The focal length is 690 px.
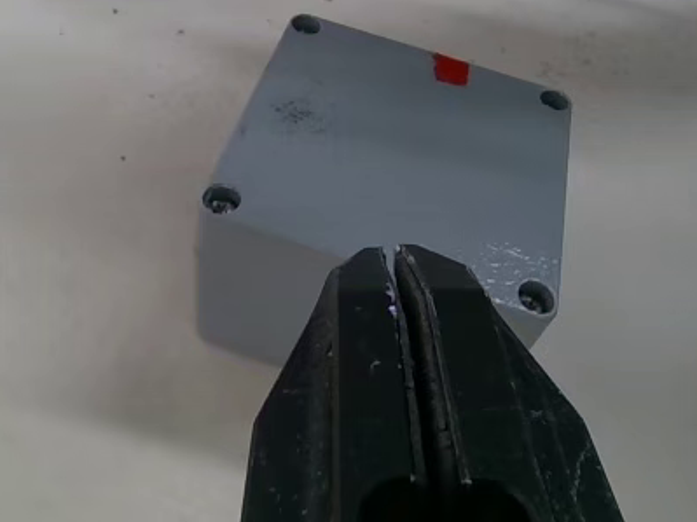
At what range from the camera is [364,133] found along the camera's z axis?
0.160m

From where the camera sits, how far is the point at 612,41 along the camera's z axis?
293mm

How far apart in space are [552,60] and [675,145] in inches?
2.27

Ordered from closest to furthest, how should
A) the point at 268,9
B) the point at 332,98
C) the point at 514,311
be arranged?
the point at 514,311 → the point at 332,98 → the point at 268,9

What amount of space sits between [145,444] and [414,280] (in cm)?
10.0

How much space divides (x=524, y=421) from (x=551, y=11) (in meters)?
0.274

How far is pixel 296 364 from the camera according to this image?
0.241 feet

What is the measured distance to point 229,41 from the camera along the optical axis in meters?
0.245

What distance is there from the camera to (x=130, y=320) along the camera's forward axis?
0.570 ft

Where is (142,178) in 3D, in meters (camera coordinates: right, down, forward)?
(-0.061, -0.024, 0.200)

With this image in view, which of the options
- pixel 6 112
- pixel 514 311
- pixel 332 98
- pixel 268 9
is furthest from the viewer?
pixel 268 9

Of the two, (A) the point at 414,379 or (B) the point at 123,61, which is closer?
(A) the point at 414,379

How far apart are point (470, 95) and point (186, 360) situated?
3.88 inches

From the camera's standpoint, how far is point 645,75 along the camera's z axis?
11.17 inches

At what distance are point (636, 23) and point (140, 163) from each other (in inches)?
9.14

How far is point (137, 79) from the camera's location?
224mm

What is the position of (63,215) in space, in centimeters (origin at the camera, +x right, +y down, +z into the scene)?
(-7.9, -1.3, 18.7)

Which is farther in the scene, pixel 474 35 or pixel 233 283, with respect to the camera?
pixel 474 35

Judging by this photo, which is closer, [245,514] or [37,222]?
[245,514]

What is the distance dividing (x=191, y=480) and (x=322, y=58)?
106mm

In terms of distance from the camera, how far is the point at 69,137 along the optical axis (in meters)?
0.204

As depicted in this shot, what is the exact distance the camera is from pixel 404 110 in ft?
0.549

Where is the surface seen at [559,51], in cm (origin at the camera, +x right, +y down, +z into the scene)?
(8.8, -8.7, 28.1)
